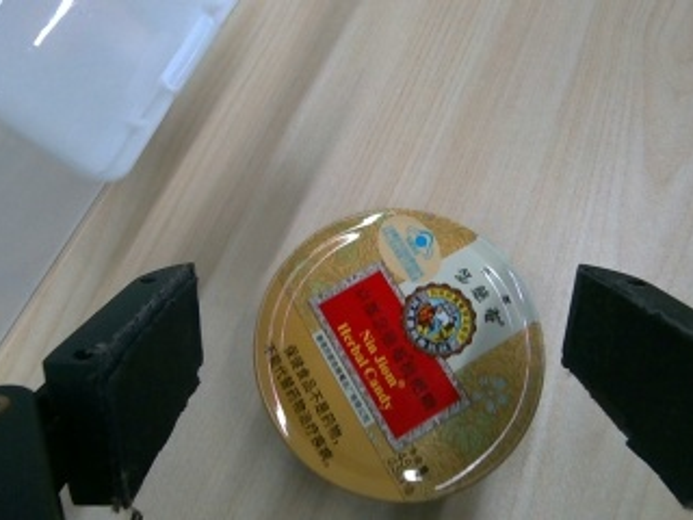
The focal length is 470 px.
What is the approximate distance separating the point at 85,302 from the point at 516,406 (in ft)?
0.407

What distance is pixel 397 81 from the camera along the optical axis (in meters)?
0.164

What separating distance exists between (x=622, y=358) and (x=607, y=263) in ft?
0.241

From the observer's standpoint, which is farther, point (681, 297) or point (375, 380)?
point (681, 297)

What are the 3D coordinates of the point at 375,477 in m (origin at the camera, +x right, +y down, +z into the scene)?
(0.007, 0.049, 0.105)

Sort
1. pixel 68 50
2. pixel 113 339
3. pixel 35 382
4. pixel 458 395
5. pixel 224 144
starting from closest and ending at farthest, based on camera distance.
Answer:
1. pixel 113 339
2. pixel 68 50
3. pixel 458 395
4. pixel 35 382
5. pixel 224 144

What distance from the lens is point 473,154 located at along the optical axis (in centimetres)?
15.6

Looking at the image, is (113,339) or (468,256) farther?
(468,256)

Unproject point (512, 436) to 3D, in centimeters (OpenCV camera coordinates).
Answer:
(3.8, 4.0, 10.8)

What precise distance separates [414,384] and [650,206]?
101 mm

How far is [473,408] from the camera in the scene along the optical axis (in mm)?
109

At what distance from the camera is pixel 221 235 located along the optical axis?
14.7 centimetres

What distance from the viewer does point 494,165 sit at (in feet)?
0.506

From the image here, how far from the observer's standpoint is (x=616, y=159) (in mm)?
155

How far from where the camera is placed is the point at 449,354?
0.113 metres

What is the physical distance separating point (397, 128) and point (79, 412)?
12.7 cm

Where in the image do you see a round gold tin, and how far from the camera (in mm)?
[399, 354], 113 mm

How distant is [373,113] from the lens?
6.30 inches
